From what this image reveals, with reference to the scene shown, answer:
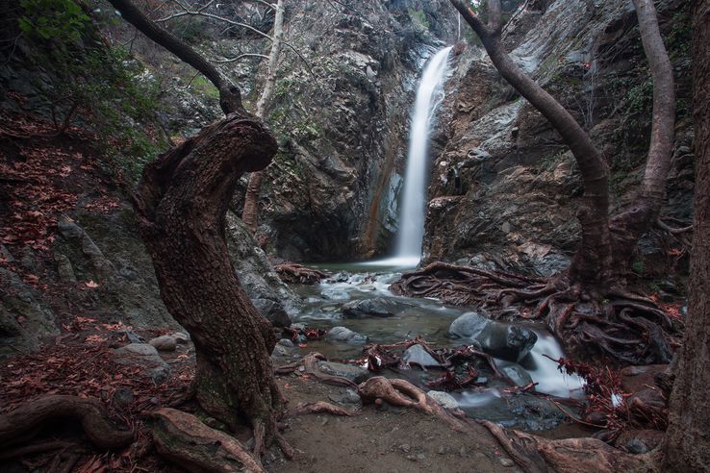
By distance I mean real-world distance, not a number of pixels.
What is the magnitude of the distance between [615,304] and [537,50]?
12.6m

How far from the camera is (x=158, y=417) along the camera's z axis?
208 cm

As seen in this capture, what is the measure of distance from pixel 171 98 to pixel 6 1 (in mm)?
9038

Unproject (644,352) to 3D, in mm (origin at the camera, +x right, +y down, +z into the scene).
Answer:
(3907, 1567, 4734)

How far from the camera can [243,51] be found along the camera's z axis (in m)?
19.5

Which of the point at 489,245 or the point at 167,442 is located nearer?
the point at 167,442

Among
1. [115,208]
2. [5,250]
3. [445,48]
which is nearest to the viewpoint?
[5,250]

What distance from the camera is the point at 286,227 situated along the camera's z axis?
16.4 m

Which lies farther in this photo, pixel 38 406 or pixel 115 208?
pixel 115 208

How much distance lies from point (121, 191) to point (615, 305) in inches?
329

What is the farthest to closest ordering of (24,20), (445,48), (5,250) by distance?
(445,48) → (5,250) → (24,20)

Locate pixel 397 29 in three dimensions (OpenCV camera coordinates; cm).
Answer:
(305, -1475, 2492)

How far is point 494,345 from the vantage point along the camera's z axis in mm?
5027

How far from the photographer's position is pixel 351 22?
1967 cm

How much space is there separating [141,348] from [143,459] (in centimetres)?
163

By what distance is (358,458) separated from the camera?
2.38 metres

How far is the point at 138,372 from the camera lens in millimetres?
2791

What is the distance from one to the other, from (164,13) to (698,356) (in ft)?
48.6

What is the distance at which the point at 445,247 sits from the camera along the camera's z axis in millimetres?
11844

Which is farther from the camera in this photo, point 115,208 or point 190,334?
point 115,208

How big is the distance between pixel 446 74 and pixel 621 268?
19795mm

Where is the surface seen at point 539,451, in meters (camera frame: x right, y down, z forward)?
(1.28, 1.49, 2.43)

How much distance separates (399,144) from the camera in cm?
2136
